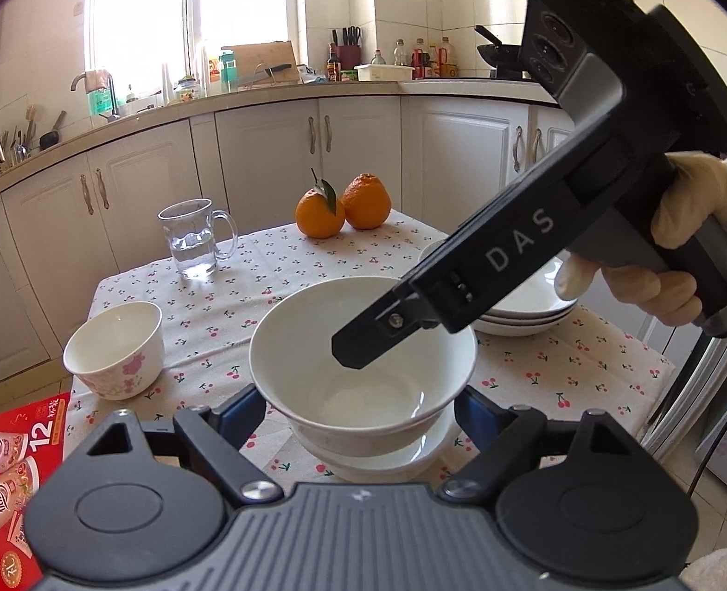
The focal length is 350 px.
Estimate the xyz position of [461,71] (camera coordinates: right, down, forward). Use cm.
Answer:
(50.2, -115.3, 145.0)

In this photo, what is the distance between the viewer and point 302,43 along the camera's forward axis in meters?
1.391

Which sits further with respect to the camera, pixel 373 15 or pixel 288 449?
pixel 373 15

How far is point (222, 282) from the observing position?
43.3 cm

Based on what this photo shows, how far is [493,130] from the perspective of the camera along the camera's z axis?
3.122ft

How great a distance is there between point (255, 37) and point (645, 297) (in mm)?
1874

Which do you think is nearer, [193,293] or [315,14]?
[193,293]

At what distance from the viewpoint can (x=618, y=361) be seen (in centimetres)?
27.3

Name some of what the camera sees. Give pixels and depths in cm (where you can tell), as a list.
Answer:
- small flowered bowl (115, 350): 28.2 cm
- large white bowl (334, 397): 17.1 cm
- glass mug (194, 239)
- table (282, 254): 49.7 cm

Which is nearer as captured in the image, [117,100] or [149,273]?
[149,273]

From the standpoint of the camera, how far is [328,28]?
4.519 ft

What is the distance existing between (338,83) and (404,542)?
1.316 meters

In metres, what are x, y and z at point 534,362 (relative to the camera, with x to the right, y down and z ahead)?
(0.157, 0.060, 0.286)

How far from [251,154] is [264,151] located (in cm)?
5.0

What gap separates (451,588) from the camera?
3.5 cm

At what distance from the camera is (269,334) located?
0.159 meters

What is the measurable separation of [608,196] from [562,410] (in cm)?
22.6

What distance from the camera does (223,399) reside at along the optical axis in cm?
26.2
